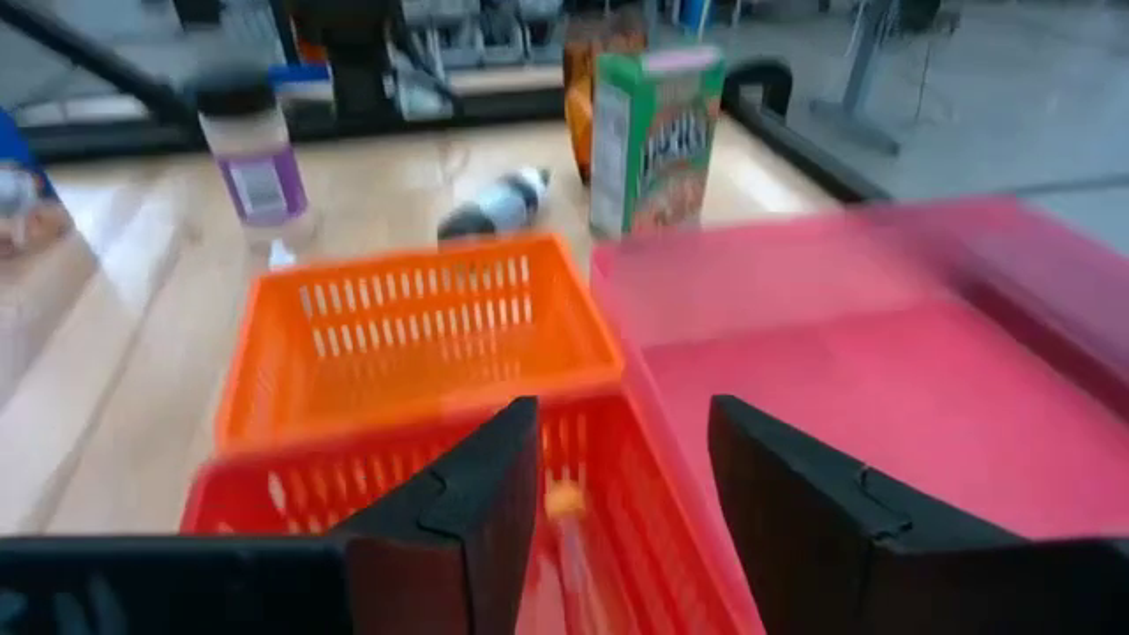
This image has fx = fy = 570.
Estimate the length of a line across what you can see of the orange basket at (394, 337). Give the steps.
Actual span ≈ 14.8 cm
Edge pixels: (233, 366), (593, 303)
Span in the image = sqrt((593 - 233)^2 + (366 - 303)^2) = 365 px
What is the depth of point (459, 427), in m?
0.211
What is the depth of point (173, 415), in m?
0.279
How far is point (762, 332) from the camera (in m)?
0.330
